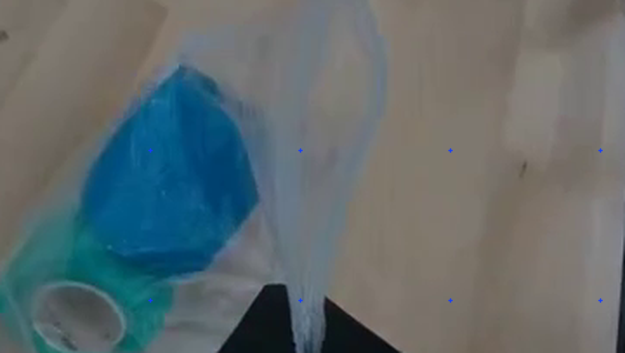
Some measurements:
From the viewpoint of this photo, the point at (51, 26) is 245 millimeters away.
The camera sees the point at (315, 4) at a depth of 321 millimeters.
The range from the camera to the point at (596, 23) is 473 millimeters.
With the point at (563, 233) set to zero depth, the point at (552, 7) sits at 70 millimeters.
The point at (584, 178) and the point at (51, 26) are 348 millimeters apart.
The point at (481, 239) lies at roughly 341 millimeters from the camera.
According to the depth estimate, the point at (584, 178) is 407 millimeters from the camera.
